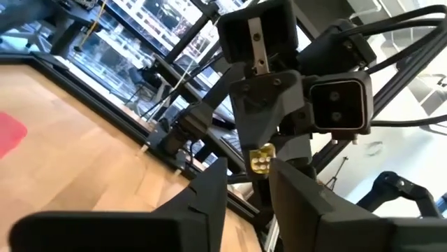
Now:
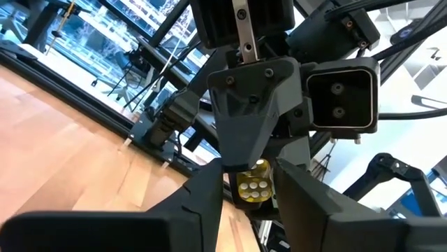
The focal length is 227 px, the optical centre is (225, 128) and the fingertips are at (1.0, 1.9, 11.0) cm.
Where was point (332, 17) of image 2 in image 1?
[335, 40]
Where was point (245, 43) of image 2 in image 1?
[259, 59]
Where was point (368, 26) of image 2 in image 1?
[365, 48]
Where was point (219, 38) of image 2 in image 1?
[239, 54]
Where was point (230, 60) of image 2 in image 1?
[247, 72]
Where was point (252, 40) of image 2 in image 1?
[264, 57]
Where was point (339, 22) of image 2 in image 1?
[341, 44]
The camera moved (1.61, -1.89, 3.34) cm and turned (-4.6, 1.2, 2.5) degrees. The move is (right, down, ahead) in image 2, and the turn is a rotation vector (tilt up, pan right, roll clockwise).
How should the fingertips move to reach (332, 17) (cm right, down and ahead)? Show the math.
Match in image 1: (335, 40)
Lens distortion: small
Corrected for the turn = (335, 40) rotated by (4.6, -1.2, -2.5) degrees = (329, 15)
Disparity in x = 329 - 332 = -3 px, too small to triangulate
Estimated depth ≈ 21.7 cm
Right of the camera ≈ 10.4 cm
Down from the camera ≈ -10.8 cm
From the fingertips = (right, down, depth) - fingertips = (10.4, -10.8, 21.7) - (1.0, 1.9, 11.0) = (9.4, -12.7, 10.7) cm
Is that point where the fingertips would close? no
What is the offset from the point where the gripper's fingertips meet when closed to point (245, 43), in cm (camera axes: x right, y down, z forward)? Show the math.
Match in image 1: (259, 59)
Lens distortion: small
Corrected for the turn = (259, 59) rotated by (4.6, -1.2, -2.5) degrees = (252, 37)
Disparity in x = 252 - 245 = 7 px, too small to triangulate
Estimated depth ≈ 15.7 cm
Right of the camera = (x - centre x) · depth / focal length = (245 - 225) · 15.7 / 227 = 1.4 cm
Down from the camera = (y - centre y) · depth / focal length = (43 - 128) · 15.7 / 227 = -5.9 cm
From the fingertips = (right, down, depth) - fingertips = (1.4, -5.9, 15.7) - (1.0, 1.9, 11.0) = (0.4, -7.8, 4.7) cm
Is that point where the fingertips would close? no
